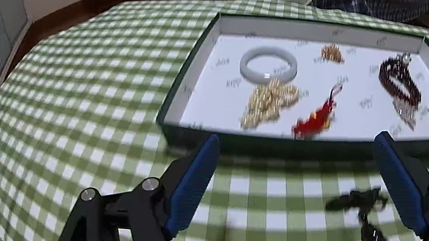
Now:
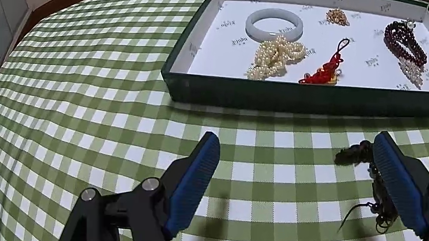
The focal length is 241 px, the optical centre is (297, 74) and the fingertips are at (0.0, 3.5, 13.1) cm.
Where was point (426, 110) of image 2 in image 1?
[417, 153]
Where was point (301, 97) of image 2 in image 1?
[294, 144]
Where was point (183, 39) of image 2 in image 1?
[179, 79]
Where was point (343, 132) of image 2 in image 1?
[334, 179]
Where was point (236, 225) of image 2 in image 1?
out of view
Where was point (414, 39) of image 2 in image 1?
[409, 76]
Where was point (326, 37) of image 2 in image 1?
[321, 77]
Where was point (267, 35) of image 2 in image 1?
[261, 77]
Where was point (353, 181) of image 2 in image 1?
[342, 227]
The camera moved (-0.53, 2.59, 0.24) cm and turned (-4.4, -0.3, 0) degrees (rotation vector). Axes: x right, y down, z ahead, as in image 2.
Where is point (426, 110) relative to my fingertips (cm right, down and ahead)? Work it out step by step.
Same point in image 1: (417, 153)
Lens distortion: too large to triangulate
Depth by eye ≈ 19.9 cm
Right of the camera ≈ 12.0 cm
Down from the camera ≈ 3.3 cm
Offset = (right, down, depth) - fingertips = (12.0, 3.3, 19.9) - (0.0, 3.5, 13.1) = (12.0, -0.2, 6.8) cm
Is that point where the fingertips would close? no
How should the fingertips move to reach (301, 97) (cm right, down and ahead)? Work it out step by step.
Same point in image 1: (294, 144)
Lens distortion: too large to triangulate
Depth by eye ≈ 18.2 cm
Right of the camera = (x - centre x) · depth / focal length = (301 - 297) · 18.2 / 241 = 0.3 cm
Down from the camera = (y - centre y) · depth / focal length = (97 - 74) · 18.2 / 241 = 1.7 cm
Offset = (right, down, depth) - fingertips = (0.3, 1.7, 18.2) - (0.0, 3.5, 13.1) = (0.3, -1.8, 5.1) cm
Is that point where the fingertips would close? no
